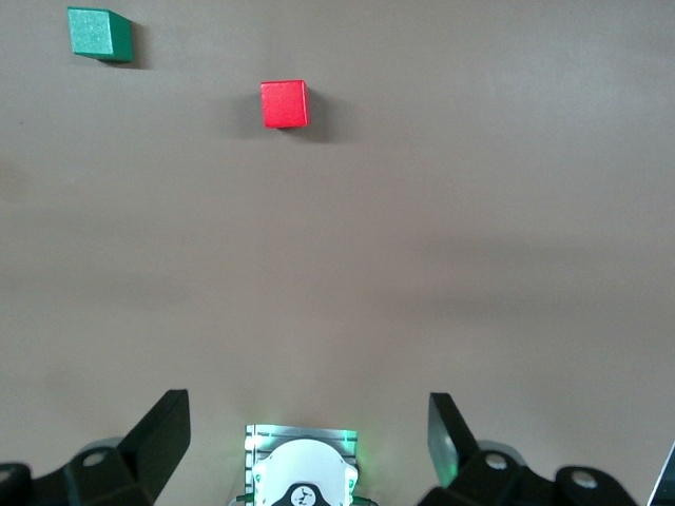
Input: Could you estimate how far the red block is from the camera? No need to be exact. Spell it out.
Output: forty-eight centimetres
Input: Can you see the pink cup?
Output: no
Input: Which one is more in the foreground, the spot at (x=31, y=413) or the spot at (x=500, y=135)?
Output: the spot at (x=500, y=135)
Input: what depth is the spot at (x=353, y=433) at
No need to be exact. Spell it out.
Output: seventy-two centimetres
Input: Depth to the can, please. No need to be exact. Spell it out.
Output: not in the image
